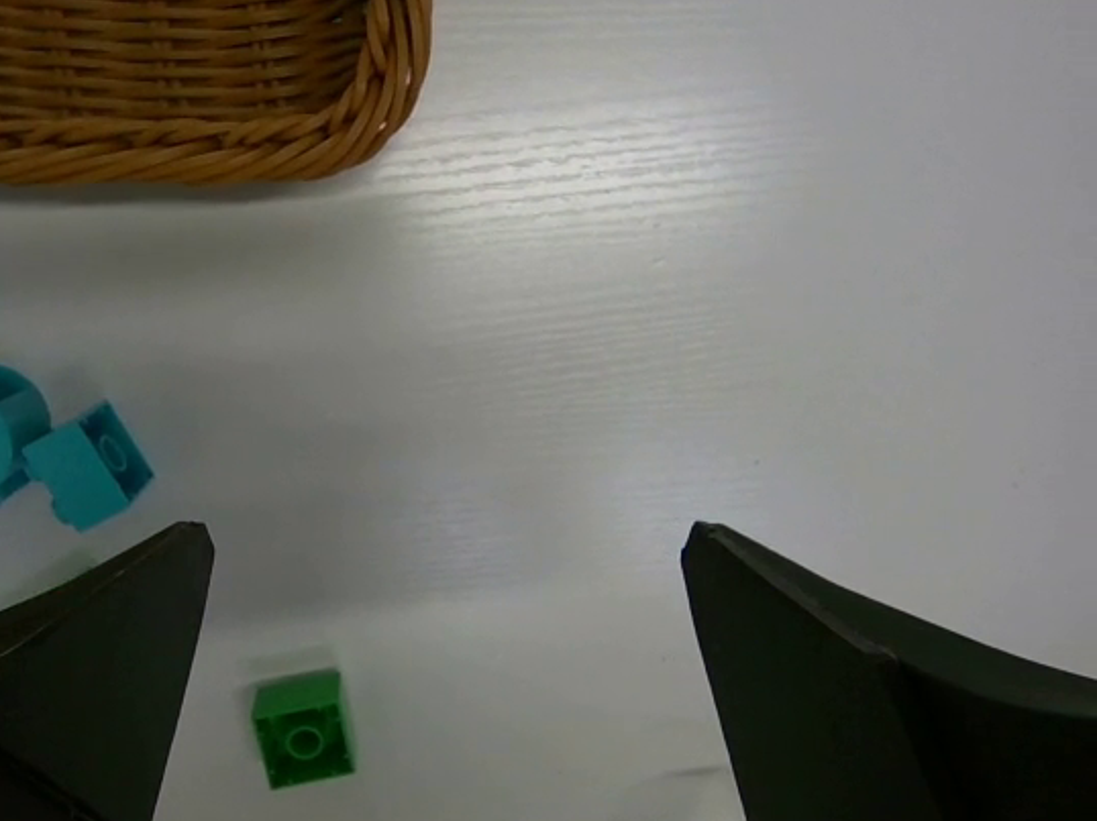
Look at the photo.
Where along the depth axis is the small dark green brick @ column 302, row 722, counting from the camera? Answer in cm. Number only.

28.5

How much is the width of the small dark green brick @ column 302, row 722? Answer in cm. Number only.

3.3

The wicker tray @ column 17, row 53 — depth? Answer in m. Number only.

0.235

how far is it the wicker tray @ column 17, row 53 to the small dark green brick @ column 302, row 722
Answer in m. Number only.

0.235

